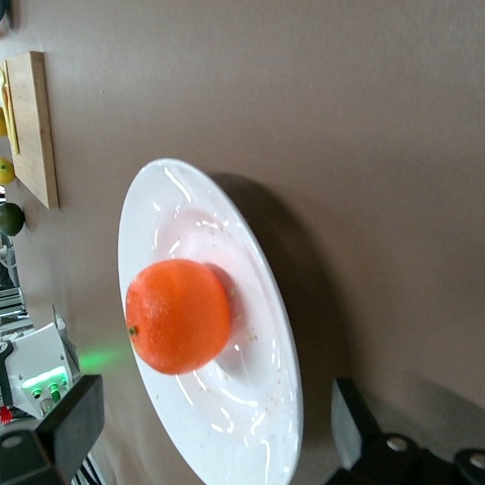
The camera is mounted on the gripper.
Which of the green fruit near [7, 216] or the orange near [178, 322] could the wrist camera touch with a longer straight move? The green fruit.
Starting at the middle of the photo, does the path to the green fruit near [7, 216] head away from or towards the left border? Towards.
If I poke the right side of the green fruit near [7, 216], as seen in the image, does it move closer to the orange near [178, 322]? No.
